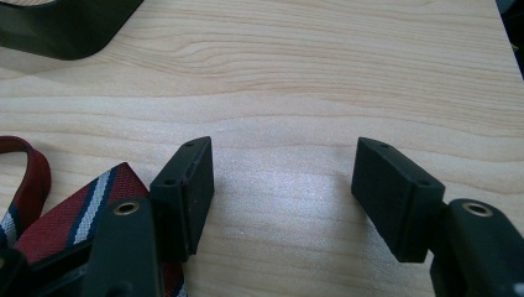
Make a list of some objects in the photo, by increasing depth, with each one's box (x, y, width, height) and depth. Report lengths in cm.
1. red striped necktie: [0, 136, 187, 161], 8.9 cm
2. dark green plastic object: [0, 0, 142, 61], 12.9 cm

